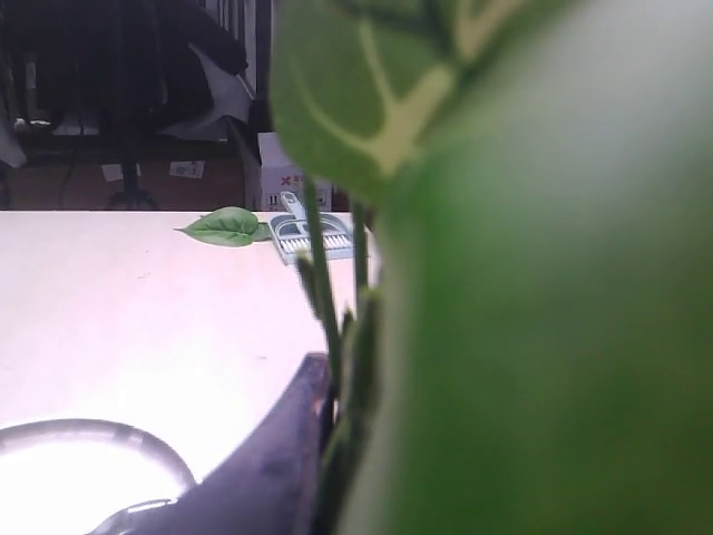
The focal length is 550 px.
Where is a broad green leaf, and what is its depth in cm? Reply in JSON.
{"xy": [228, 227], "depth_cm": 75.1}
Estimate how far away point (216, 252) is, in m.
0.677
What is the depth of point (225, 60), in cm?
204.5
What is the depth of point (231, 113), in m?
2.068
